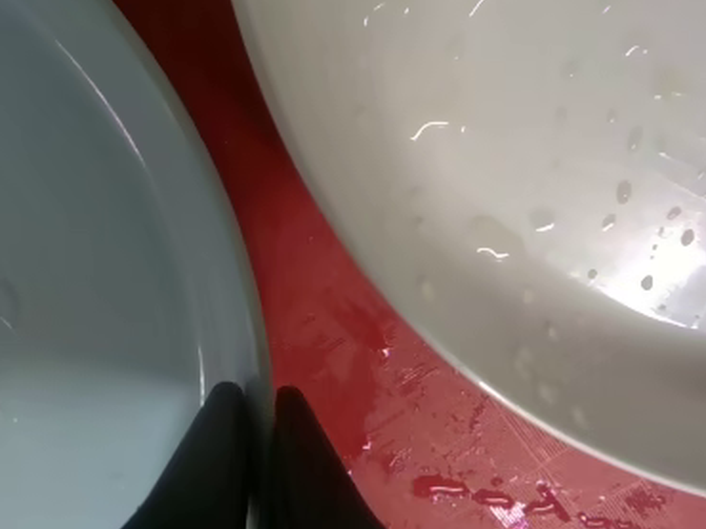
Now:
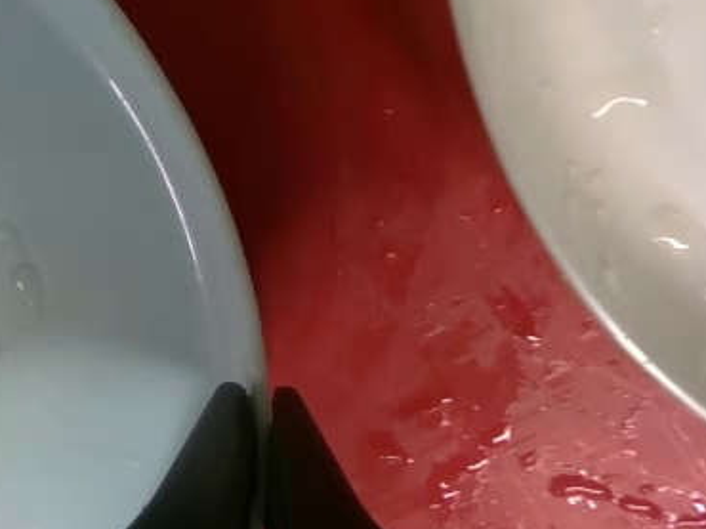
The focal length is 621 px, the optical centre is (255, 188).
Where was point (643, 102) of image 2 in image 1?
[447, 123]
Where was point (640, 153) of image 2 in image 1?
[454, 171]
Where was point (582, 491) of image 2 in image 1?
[441, 490]
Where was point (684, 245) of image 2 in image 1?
[502, 253]
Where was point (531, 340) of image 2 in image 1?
[381, 351]
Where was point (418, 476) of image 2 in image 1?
hidden
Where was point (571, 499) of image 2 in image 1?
[433, 498]
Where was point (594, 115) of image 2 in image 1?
[411, 138]
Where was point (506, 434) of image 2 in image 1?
[368, 442]
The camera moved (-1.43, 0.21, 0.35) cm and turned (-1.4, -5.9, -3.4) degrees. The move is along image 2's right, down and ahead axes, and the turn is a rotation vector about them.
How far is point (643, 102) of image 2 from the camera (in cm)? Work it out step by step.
Match in image 1: (447, 123)
Lens distortion: small
Corrected for the turn = (447, 123) rotated by (1.4, 5.9, 3.4) degrees = (524, 119)
Parallax in x = 524 - 643 = -119 px
Pixels from centre = 524 - 255 = 269 px
Depth = (focal length × move right - pixels from centre × move ahead) / parallax = (621 × (-1.43) - 269 × 0.35) / (-119) = (-888.03 - 94.15) / (-119) = -982.18 / (-119) = 8.3 cm
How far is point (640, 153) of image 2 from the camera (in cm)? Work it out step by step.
Match in image 1: (454, 171)
Lens distortion: small
Corrected for the turn = (454, 171) rotated by (1.4, 5.9, 3.4) degrees = (528, 169)
Parallax in x = 528 - 640 = -112 px
Pixels from centre = 528 - 255 = 273 px
Depth = (focal length × move right - pixels from centre × move ahead) / parallax = (621 × (-1.43) - 273 × 0.35) / (-112) = (-888.03 - 95.55) / (-112) = -983.58 / (-112) = 8.8 cm
